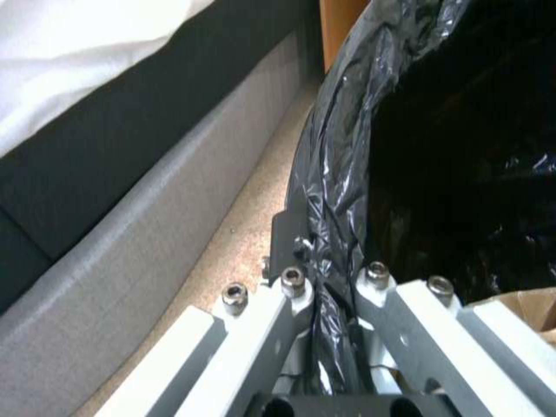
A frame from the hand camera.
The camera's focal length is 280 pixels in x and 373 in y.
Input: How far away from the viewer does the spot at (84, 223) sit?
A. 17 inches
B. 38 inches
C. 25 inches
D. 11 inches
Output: A.
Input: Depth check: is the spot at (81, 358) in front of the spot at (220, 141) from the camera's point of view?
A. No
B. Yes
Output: B.
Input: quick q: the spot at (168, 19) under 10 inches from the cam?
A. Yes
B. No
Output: B.
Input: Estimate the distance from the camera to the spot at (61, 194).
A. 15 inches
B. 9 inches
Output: A.
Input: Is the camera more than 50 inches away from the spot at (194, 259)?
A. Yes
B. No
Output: B.
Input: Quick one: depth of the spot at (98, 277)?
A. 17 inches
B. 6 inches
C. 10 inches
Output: A.
